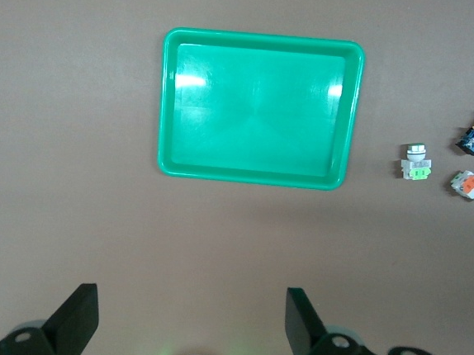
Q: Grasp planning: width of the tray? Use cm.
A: Around 33.4 centimetres
